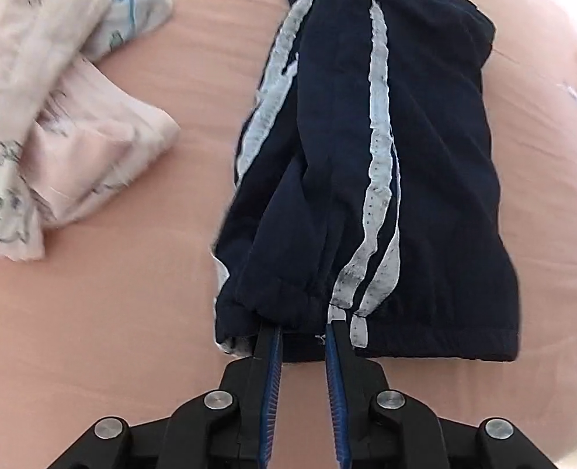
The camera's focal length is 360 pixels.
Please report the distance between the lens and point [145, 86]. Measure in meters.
0.150 meters

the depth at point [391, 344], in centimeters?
13.1 centimeters

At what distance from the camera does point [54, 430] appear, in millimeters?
112 millimeters

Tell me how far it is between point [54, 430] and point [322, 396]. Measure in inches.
4.8 inches

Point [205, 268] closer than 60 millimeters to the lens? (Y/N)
N

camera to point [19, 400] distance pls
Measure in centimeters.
11.1 centimeters

